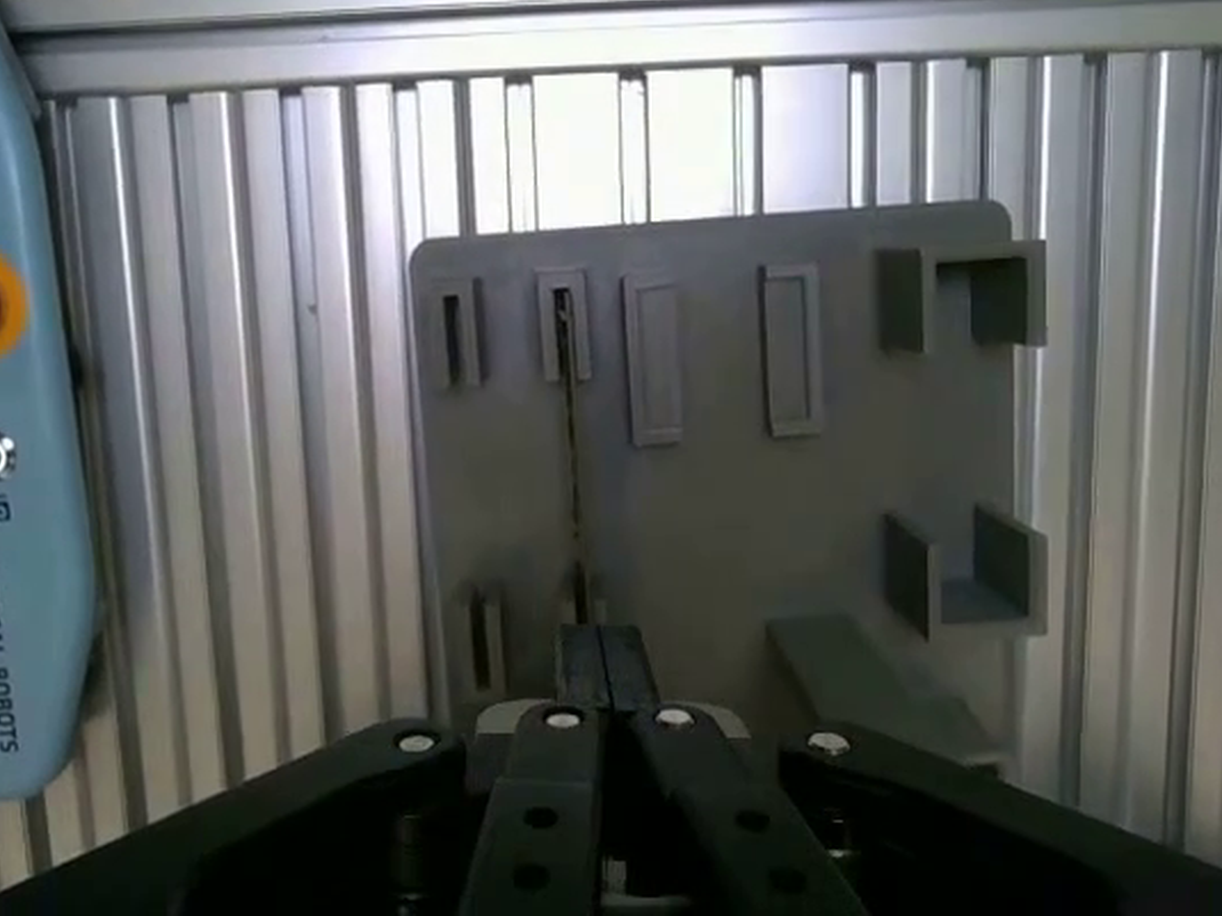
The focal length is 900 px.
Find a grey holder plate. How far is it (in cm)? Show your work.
Pixel: (798, 378)
Opposite edges: (423, 488), (1011, 456)
Size in the image = √((1011 - 423)² + (488 - 456)²) = 589 px
Physical size ≈ 20.9 cm
Depth = focal length × physical size / size in the image = 900 × 20.9 / 589 = 31.9 cm
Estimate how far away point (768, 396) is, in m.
0.310
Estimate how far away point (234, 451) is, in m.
0.329
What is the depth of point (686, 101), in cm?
31.2
